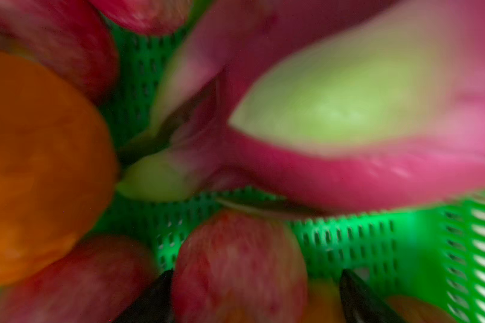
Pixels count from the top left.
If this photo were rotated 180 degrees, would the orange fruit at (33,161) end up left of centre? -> no
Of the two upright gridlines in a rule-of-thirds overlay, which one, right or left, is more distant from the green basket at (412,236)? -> left
